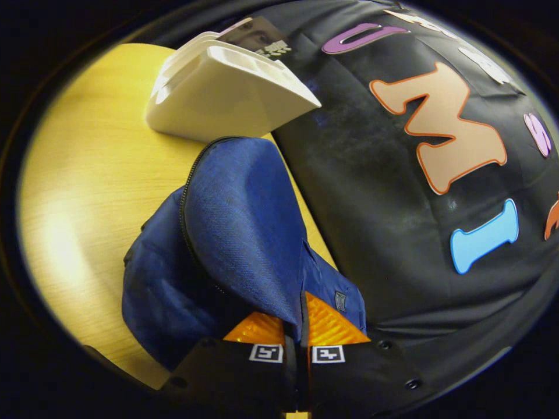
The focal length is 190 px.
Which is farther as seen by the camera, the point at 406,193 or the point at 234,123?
the point at 406,193

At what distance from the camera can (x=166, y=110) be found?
15.2cm

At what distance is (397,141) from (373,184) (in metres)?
0.14

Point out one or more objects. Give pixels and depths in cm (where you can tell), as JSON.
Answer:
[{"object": "schoolbag", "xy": [235, 215]}, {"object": "wooden table", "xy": [84, 174]}, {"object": "bookshelf", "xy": [218, 99], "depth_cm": 16.5}]

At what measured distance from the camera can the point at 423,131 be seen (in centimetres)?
30.5

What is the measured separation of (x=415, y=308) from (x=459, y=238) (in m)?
0.27

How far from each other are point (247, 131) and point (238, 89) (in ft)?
0.34

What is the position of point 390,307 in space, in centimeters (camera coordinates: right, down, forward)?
(32.5, 33.8, 41.5)

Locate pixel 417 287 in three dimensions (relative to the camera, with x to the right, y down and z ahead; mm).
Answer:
(377, 249, 371)

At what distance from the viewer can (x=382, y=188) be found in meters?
0.40

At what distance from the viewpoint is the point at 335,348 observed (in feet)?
0.18

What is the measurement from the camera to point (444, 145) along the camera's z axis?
28.3 centimetres

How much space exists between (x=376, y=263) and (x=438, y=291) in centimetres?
24.1

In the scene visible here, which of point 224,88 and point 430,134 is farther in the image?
point 430,134

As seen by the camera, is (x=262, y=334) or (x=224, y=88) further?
(x=224, y=88)

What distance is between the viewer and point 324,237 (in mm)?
481

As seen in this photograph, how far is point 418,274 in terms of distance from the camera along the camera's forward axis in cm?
36.8

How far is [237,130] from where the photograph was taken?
0.25 meters
